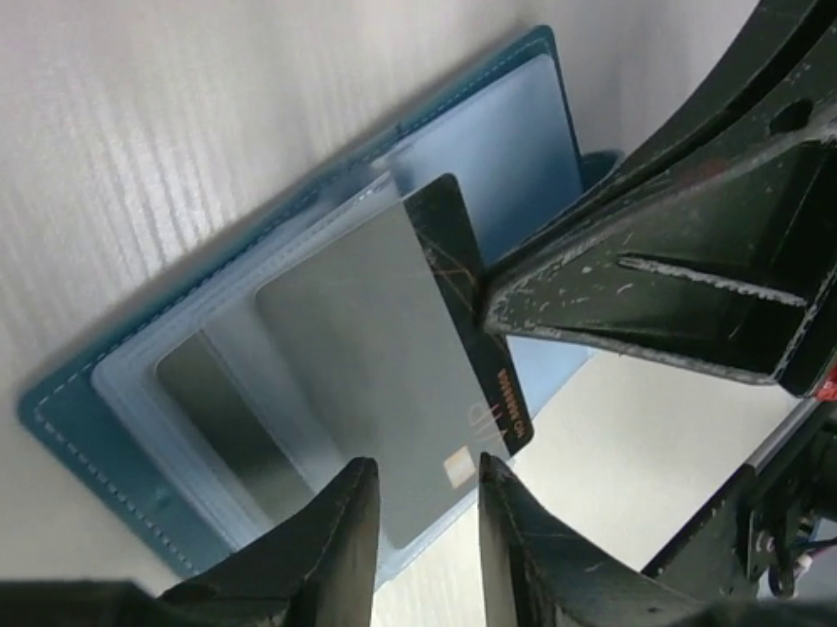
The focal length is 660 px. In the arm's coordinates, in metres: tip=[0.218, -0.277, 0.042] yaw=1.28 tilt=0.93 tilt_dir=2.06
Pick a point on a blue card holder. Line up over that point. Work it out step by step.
Blue card holder: pixel (64, 409)
Where the gripper would land: (378, 453)
Offset right in the image ≈ -0.067 m
Offset up in the image ≈ 0.024 m
Image right, in the arm's axes = (cos(yaw), sin(yaw)) = (cos(1.28), sin(1.28)) = (0.287, 0.958)
Image up, in the arm's axes = (-sin(yaw), cos(yaw)) = (-0.958, 0.287)
Move = offset right · image right + offset up · image up = -0.067 · (0.287, 0.958) + 0.024 · (-0.958, 0.287) = (-0.042, -0.057) m
Target = tip + move = (0.218, -0.277) + (-0.042, -0.057) = (0.176, -0.334) m
Distance to move = √((-0.042)² + (-0.057)²) = 0.071 m
Lined up before the move (within 0.02 m)? 0.071 ≥ 0.02, so no
